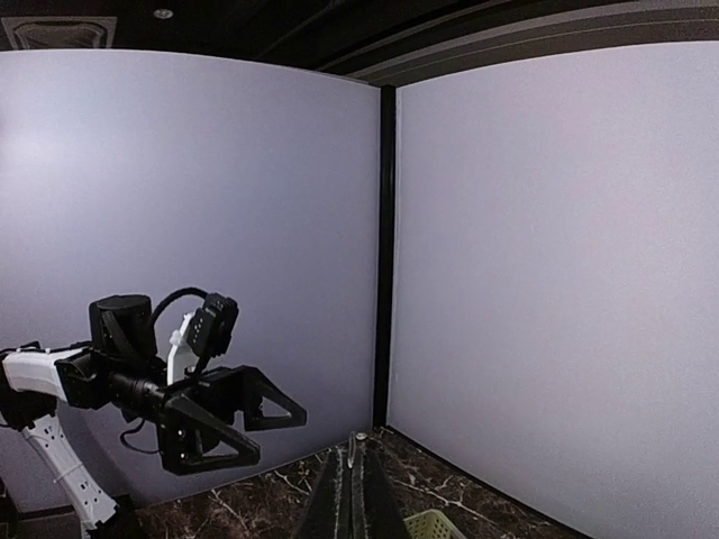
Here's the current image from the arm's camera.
Which is nearer to us in this shot, pixel (437, 65) or pixel (127, 487)?
=> Pretty sure it's pixel (127, 487).
Need the farther of pixel (209, 524) and pixel (80, 14) from the camera.
=> Pixel (80, 14), it's more distant.
At what distance from the camera does pixel (672, 202) appear in m?
=> Roughly 0.453 meters from the viewpoint.
How far does the camera sit from pixel (385, 319) in m?
=> Looks like 1.028 meters.
